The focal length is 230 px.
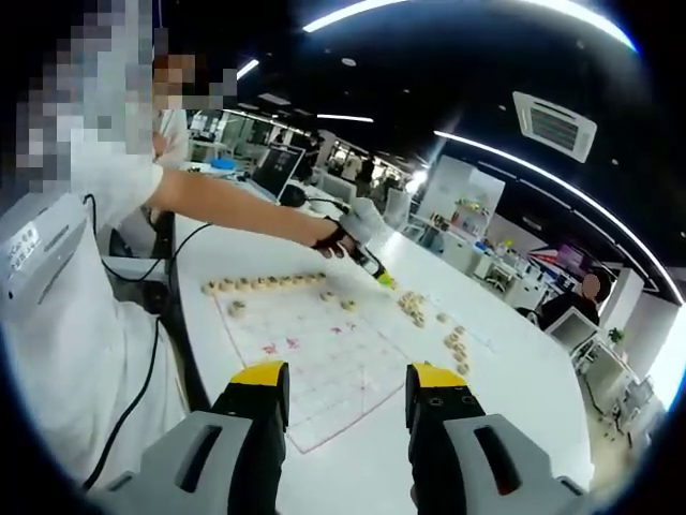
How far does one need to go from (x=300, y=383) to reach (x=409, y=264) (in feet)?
2.294

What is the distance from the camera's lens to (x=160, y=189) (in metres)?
0.274

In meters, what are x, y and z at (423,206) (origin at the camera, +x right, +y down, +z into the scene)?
(1.776, -1.236, 4.887)

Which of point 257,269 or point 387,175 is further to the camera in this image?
point 387,175

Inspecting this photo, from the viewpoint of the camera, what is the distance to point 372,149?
15.722 feet

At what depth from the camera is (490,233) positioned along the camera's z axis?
4.561 m

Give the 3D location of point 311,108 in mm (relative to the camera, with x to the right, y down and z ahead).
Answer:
(-868, -3742, 4639)

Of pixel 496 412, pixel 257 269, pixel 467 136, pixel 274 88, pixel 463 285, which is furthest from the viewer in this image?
pixel 274 88

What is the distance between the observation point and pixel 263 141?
15.434ft

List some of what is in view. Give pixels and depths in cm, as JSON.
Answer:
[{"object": "board", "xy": [322, 349], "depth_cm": 31.3}]

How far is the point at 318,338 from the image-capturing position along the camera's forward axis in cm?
33.1

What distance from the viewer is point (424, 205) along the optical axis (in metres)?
4.875

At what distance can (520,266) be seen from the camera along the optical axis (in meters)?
4.061

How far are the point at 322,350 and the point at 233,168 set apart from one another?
54.13 inches

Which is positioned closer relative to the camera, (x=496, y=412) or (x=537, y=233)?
(x=496, y=412)

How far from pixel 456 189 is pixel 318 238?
197.12 inches

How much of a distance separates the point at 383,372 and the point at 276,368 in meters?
0.259

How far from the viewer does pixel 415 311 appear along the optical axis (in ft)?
1.660
